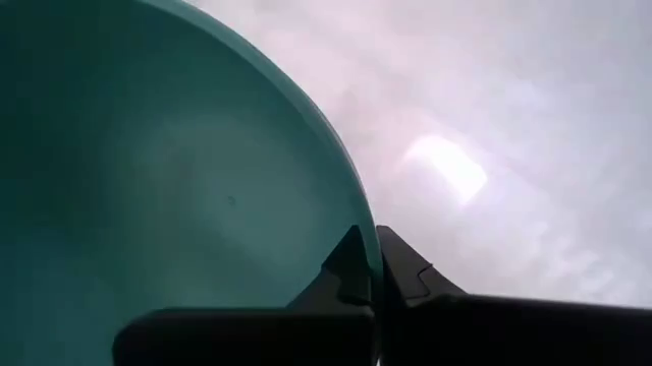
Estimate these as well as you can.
<question>Hey, which is nearer the camera, the spot at pixel <493, 212> or the spot at pixel <71, 232>?</question>
<answer>That's the spot at pixel <71, 232>.</answer>
<question>Find the depth of the spot at pixel <587, 57>. Report lengths in cm.</question>
<answer>About 29.7cm.</answer>
<question>Say the depth of the spot at pixel <576, 246>. Report lengths in cm.</question>
<answer>It's about 28.2cm away.</answer>
<question>Range to the spot at pixel <510, 19> (cm)?</question>
<answer>32.3cm or so.</answer>
<question>Say the depth of the spot at pixel <592, 157>. Report lengths in cm.</question>
<answer>Roughly 28.6cm from the viewpoint.</answer>
